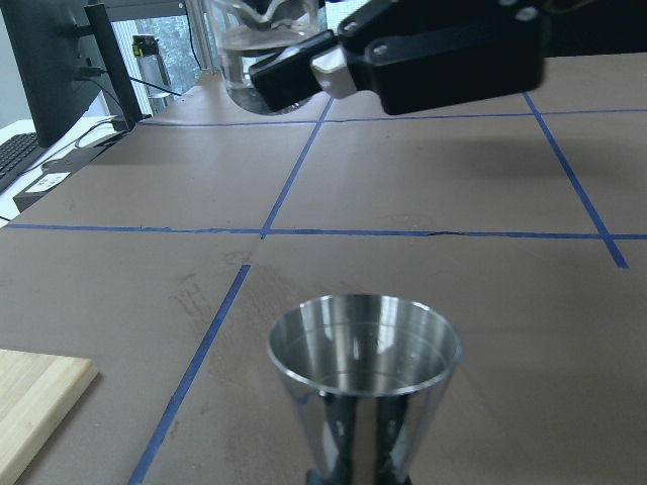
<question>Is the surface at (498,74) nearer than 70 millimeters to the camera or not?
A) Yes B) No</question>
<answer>B</answer>
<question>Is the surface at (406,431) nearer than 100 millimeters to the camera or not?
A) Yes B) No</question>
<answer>B</answer>
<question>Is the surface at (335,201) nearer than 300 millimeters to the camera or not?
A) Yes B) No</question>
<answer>B</answer>
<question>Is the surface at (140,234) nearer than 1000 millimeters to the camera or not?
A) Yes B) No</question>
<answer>A</answer>
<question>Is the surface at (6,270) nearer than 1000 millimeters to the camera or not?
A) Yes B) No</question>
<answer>A</answer>
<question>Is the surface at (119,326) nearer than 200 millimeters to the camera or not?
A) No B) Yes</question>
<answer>A</answer>
